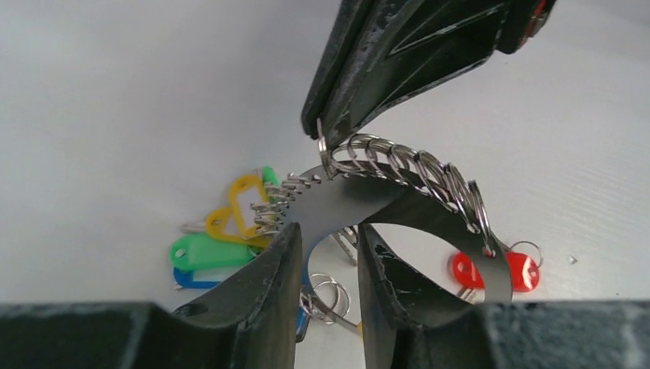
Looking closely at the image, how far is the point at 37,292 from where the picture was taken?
22.3 cm

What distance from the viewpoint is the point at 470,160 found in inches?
10.36

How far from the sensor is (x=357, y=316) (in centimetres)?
21.7

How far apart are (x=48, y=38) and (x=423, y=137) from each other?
0.976 feet

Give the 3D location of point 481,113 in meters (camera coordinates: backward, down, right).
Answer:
(-0.281, -0.050, 0.111)

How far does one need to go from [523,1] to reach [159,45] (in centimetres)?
26.5

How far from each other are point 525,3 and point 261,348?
0.470ft

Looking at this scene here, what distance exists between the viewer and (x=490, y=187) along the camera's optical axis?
253mm

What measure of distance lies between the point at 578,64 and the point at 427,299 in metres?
0.307

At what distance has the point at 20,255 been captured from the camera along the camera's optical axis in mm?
233

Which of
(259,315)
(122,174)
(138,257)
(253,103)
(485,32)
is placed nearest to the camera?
(259,315)

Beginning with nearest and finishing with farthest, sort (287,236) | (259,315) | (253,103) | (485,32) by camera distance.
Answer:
(259,315) < (287,236) < (485,32) < (253,103)

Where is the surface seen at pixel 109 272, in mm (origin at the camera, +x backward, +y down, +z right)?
(-229, 50, -122)

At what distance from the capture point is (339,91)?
132 millimetres

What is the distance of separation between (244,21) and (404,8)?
23.9 cm

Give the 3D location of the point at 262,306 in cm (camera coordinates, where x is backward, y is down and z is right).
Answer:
(-7.6, 2.3, -1.2)

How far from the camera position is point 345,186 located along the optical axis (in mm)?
140

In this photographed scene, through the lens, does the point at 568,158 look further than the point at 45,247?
Yes

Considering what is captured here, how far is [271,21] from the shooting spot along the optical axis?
0.325 meters

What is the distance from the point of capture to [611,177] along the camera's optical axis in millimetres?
257

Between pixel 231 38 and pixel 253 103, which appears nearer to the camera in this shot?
pixel 253 103

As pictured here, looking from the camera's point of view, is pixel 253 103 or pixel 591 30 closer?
pixel 253 103

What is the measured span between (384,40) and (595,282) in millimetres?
197
